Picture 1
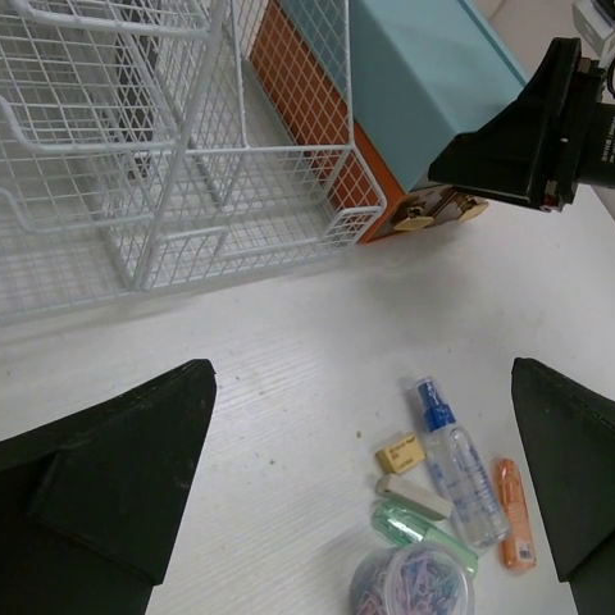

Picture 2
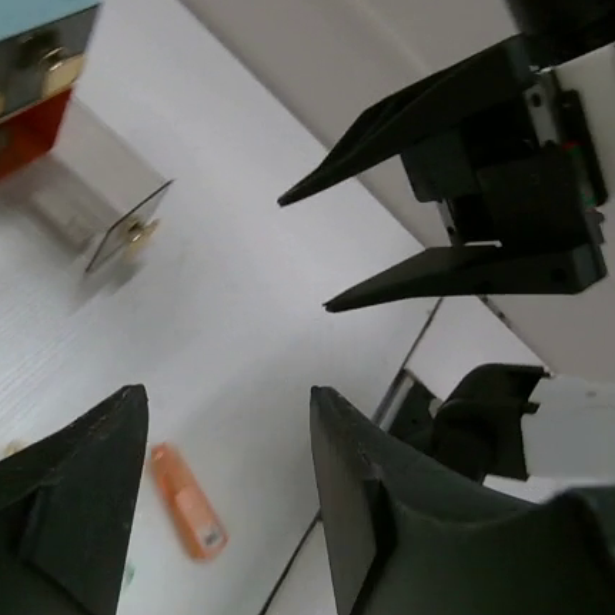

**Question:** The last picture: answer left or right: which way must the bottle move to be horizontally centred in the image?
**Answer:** right

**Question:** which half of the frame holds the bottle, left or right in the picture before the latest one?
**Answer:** right

